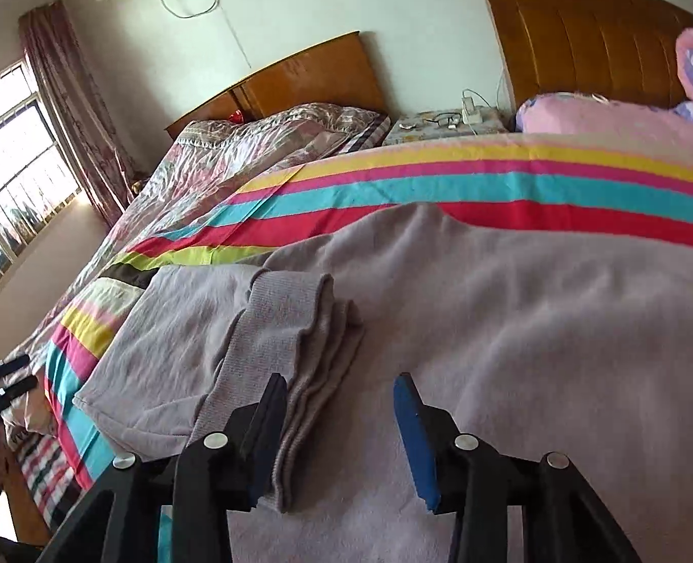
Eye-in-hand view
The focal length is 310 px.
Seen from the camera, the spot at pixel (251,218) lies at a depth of eighteen inches.
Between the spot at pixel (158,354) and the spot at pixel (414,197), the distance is twelve inches.
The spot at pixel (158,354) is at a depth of nine inches.
